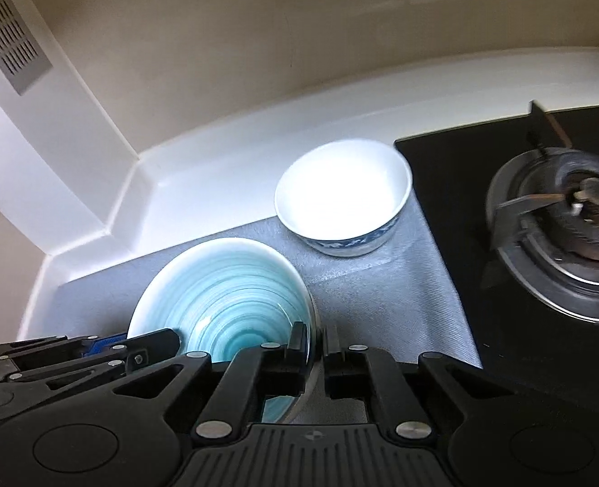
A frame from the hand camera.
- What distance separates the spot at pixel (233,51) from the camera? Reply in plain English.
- The spot at pixel (233,51) appears at a camera distance of 370 millimetres.
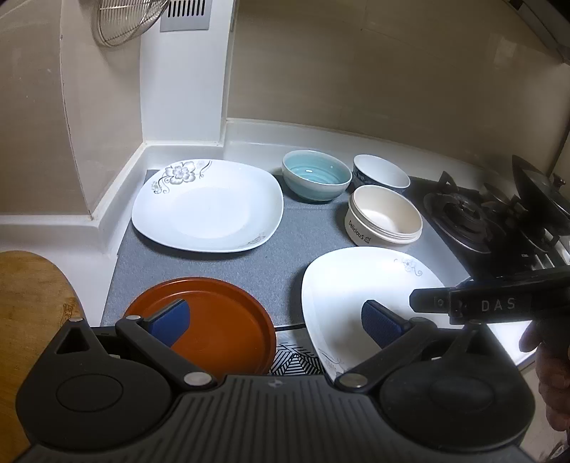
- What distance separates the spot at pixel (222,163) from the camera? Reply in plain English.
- The spot at pixel (222,163) appears at a camera distance of 437 millimetres.
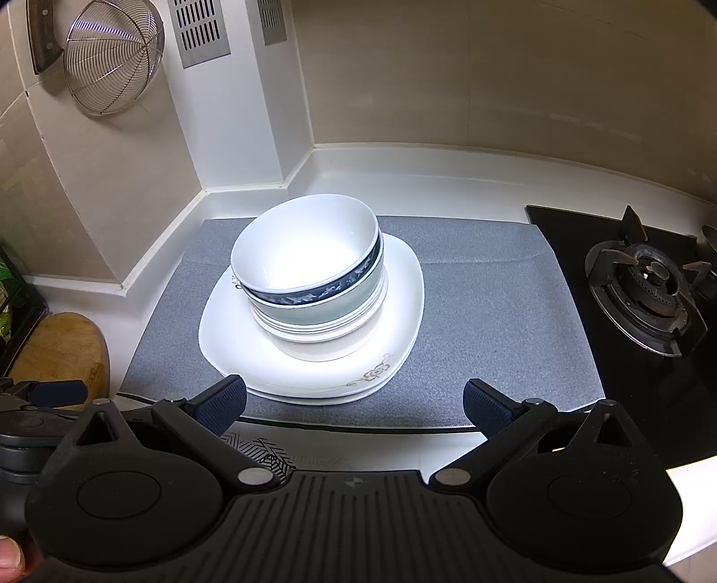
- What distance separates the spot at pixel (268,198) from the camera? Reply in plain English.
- The spot at pixel (268,198) appears at a camera distance of 476 millimetres.
